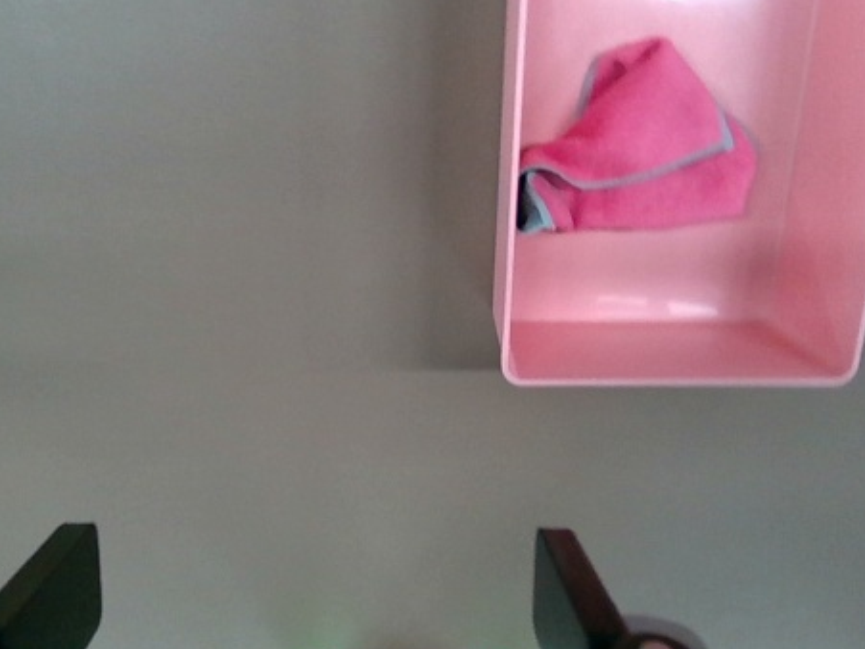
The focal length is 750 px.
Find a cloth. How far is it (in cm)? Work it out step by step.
Location: (651, 156)
Opposite edges: (633, 43), (638, 227)
Span in the image = sqrt((638 - 633)^2 + (227 - 43)^2) = 184 px
Real span ≈ 13.2 cm
Depth = focal length * real span / span in the image = 750 * 13.2 / 184 = 53.8 cm
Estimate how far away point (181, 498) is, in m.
0.634
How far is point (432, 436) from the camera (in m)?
0.618
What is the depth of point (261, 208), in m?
0.565
